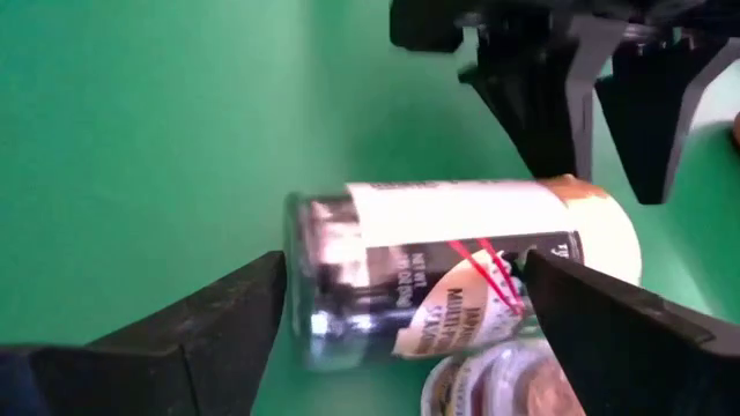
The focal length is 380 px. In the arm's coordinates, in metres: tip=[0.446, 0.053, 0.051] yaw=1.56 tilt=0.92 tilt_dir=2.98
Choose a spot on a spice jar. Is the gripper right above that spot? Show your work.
Spice jar: at (451, 247)
Spot straight below the gripper: (404, 271)
Offset right in the picture ≈ 0.011 m
Offset up in the picture ≈ 0.004 m
Picture right, in the arm's axes = (cos(yaw), sin(yaw)) = (cos(1.56), sin(1.56)) = (0.011, 1.000)
Picture up, in the arm's axes = (-sin(yaw), cos(yaw)) = (-1.000, 0.011)
Move = offset right × picture right + offset up × picture up = 0.011 × (0.011, 1.000) + 0.004 × (-1.000, 0.011) = (-0.004, 0.011) m
Goal = tip + move = (0.446, 0.053) + (-0.004, 0.011) = (0.442, 0.064) m
Distance to move = √((-0.004)² + 0.011²) = 0.012 m
Lined up (within 0.02 m)? 0.012 < 0.02, so yes
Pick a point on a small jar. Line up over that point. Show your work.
Small jar: at (497, 381)
Spot straight below the gripper: (404, 271)
Offset right in the picture ≈ 0.032 m
Offset up in the picture ≈ -0.028 m
Picture right, in the arm's axes = (cos(yaw), sin(yaw)) = (cos(1.56), sin(1.56)) = (0.011, 1.000)
Picture up, in the arm's axes = (-sin(yaw), cos(yaw)) = (-1.000, 0.011)
Move = offset right × picture right + offset up × picture up = 0.032 × (0.011, 1.000) + (-0.028) × (-1.000, 0.011) = (0.028, 0.032) m
Goal = tip + move = (0.446, 0.053) + (0.028, 0.032) = (0.474, 0.085) m
Distance to move = √(0.028² + 0.032²) = 0.043 m
Lined up before moving (within 0.02 m)? 0.043 ≥ 0.02, so no
